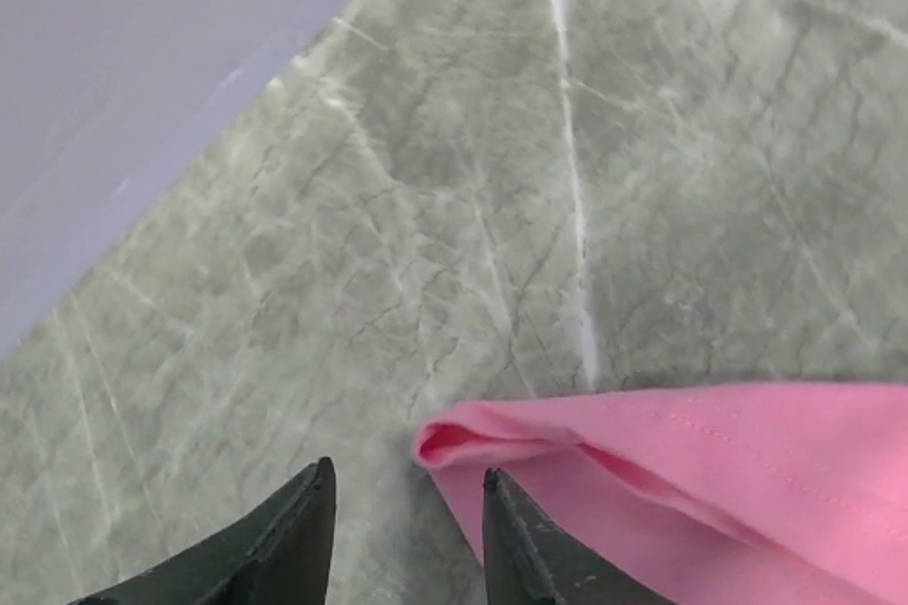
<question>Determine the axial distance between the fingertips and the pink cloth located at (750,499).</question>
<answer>Around 0.3 inches</answer>
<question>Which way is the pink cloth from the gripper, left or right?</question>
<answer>Right</answer>
